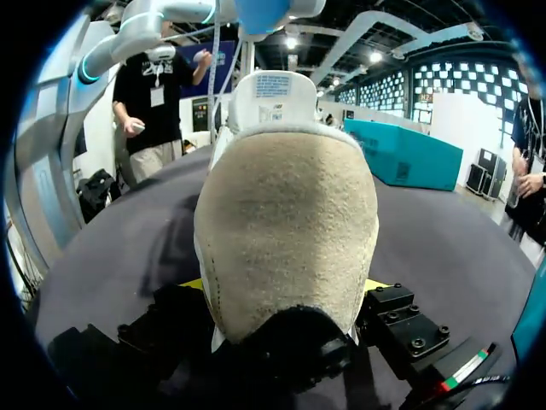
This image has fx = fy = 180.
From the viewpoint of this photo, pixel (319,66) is 521.7 centimetres away.
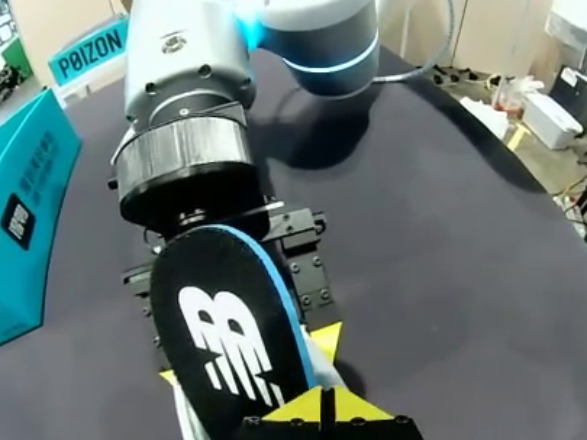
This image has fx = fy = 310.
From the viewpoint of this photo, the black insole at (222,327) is 10.9 centimetres away.
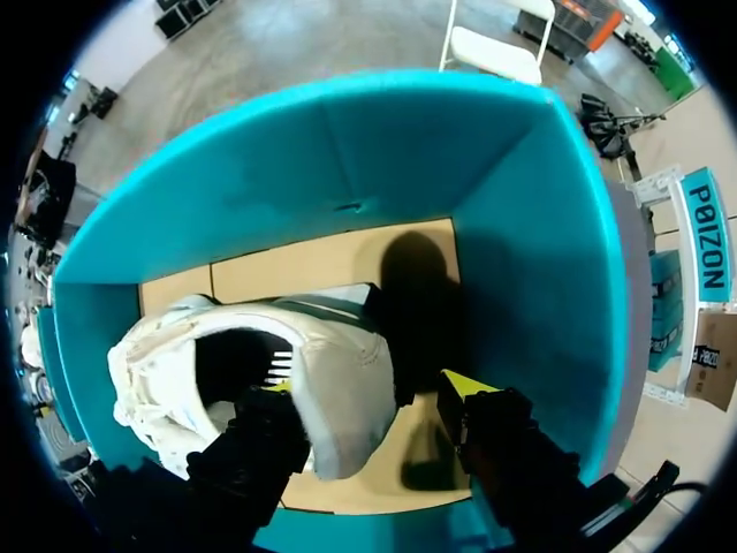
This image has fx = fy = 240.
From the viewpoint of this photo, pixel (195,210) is 8.1 centimetres away.
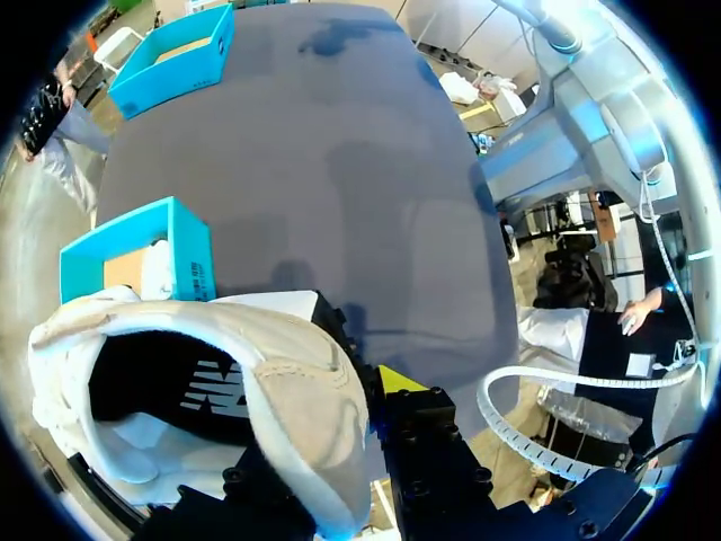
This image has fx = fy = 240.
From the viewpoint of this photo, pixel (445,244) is 47.0 centimetres away.
